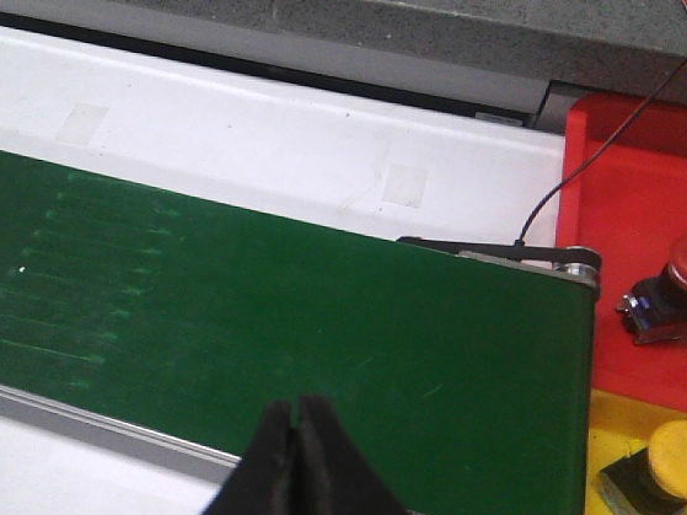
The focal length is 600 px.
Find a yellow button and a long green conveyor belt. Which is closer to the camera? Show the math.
Yellow button: at (669, 445), depth: about 28.2 cm
Long green conveyor belt: at (161, 310), depth: about 33.7 cm
Comparison: 28.2 < 33.7
Closer: yellow button
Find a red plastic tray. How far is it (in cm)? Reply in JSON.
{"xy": [624, 208], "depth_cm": 44.6}
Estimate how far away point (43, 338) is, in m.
0.330
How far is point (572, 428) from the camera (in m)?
0.294
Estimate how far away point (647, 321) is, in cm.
36.8
